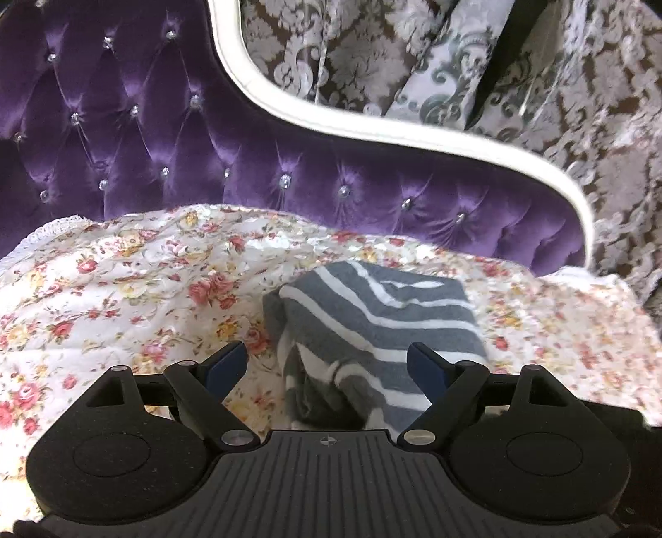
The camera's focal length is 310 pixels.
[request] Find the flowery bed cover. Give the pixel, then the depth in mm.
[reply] (124, 290), 253 millimeters
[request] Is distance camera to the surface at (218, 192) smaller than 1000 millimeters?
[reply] yes
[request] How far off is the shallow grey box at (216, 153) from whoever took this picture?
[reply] I can't tell, because I don't see any shallow grey box.
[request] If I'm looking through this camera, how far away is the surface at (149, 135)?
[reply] It's roughly 365 millimeters from the lens.
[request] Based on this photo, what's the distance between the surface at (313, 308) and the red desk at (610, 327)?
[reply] No red desk in view, so I can't say.
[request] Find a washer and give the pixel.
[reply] This photo doesn't show any washer.
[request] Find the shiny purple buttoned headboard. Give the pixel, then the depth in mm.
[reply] (166, 137), 375 millimeters
